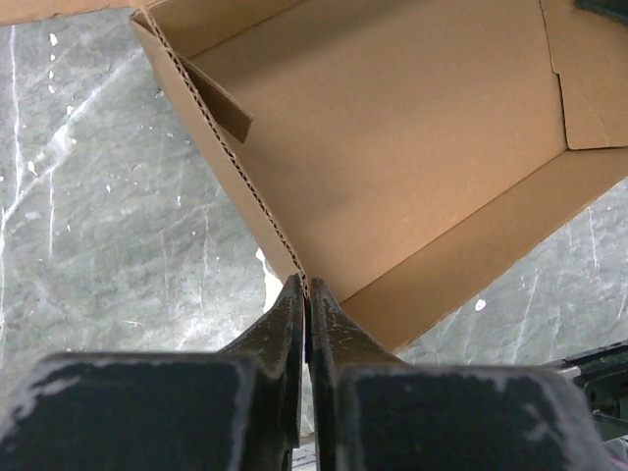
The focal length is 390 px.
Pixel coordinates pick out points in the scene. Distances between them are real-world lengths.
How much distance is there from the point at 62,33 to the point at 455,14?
9.89 inches

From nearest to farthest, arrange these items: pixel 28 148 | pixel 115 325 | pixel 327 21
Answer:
pixel 327 21 → pixel 28 148 → pixel 115 325

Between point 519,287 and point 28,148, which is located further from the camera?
point 519,287

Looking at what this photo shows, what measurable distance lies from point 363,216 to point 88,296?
20.1 cm

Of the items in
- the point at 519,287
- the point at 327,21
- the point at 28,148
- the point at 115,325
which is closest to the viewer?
the point at 327,21

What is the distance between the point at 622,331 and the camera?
14.12 inches

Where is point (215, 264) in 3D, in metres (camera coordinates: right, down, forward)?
(-0.072, 0.019, 0.282)

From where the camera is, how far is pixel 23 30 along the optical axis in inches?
9.39

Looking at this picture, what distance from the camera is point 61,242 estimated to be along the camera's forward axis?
26.1 centimetres

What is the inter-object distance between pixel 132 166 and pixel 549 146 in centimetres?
30.2

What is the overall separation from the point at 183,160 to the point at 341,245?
0.125 metres

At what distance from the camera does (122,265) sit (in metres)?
0.271

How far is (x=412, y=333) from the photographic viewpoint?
0.728 ft

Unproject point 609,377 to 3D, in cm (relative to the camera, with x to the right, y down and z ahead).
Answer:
(27.8, 13.0, 35.6)

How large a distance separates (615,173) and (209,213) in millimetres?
278

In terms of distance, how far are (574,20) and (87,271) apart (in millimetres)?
370

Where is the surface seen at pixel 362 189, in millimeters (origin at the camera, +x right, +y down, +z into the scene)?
(32, -31, 246)

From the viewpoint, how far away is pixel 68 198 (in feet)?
0.845

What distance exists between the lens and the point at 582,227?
33.3 centimetres

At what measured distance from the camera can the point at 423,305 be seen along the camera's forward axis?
0.768ft

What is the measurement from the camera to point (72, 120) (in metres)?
0.251

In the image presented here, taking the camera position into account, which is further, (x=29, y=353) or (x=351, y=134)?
(x=29, y=353)

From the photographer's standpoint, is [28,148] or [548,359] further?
[548,359]
